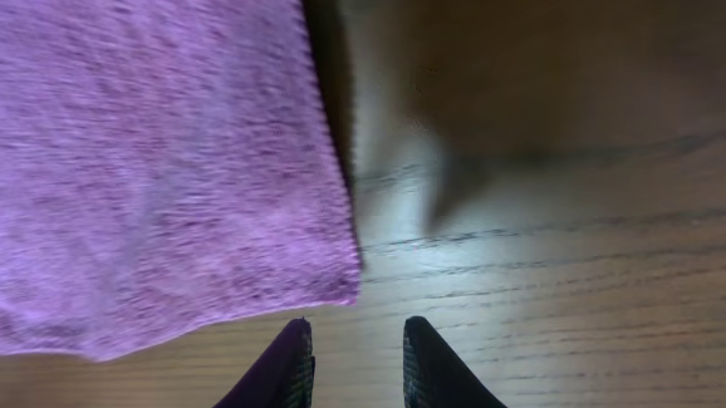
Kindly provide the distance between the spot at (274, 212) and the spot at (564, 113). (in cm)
About 8cm
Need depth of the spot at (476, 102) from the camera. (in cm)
About 9cm
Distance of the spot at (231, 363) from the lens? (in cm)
About 16cm
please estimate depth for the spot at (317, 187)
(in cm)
About 11cm
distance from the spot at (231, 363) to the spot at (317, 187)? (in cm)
About 9cm
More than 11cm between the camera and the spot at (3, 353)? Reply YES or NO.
YES
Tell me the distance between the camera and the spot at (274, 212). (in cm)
About 11cm
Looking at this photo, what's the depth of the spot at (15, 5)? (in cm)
About 10cm
